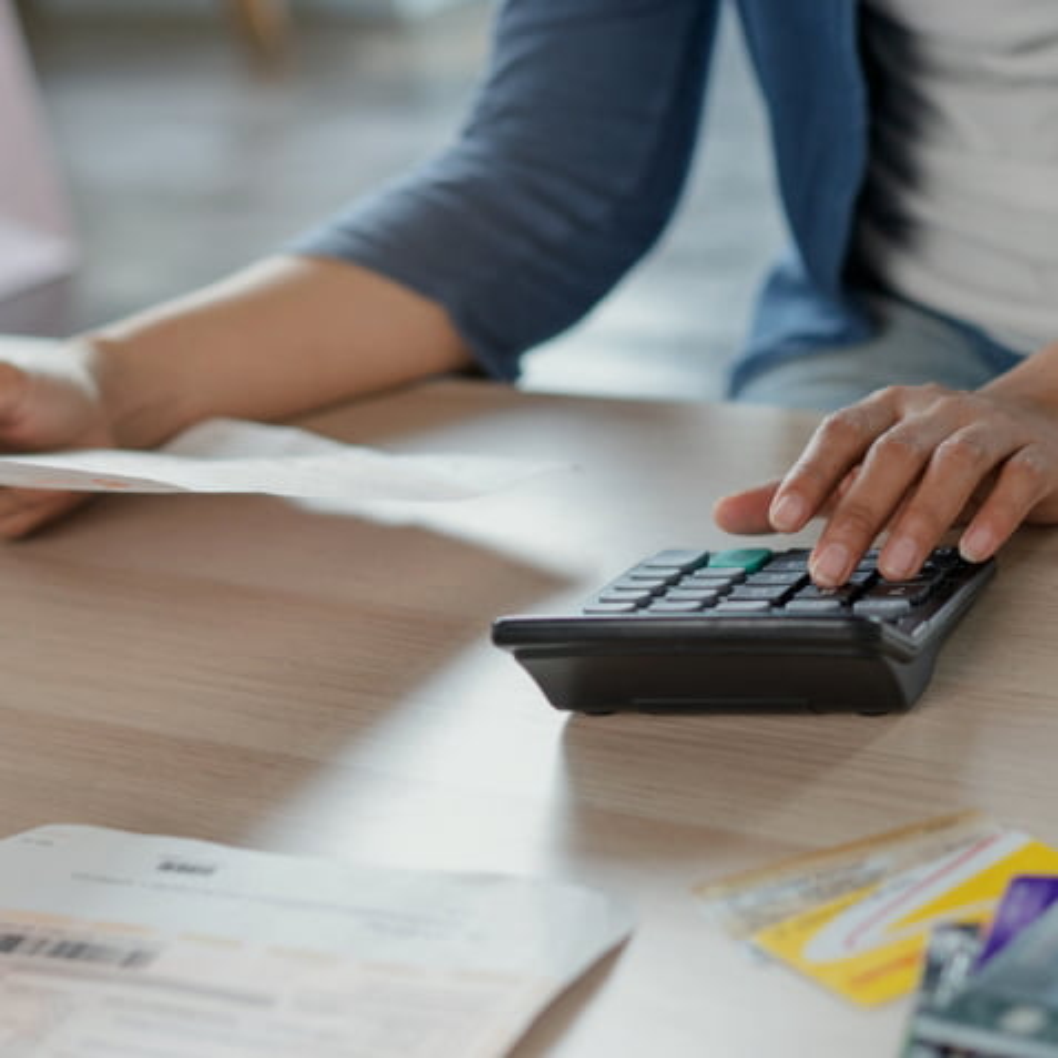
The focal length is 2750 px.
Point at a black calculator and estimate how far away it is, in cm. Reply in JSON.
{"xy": [746, 633], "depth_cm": 87.3}
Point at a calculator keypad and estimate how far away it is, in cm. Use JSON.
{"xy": [766, 588], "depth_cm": 91.2}
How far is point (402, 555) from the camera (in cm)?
107.3
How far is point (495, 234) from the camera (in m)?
1.32
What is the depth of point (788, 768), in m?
0.87
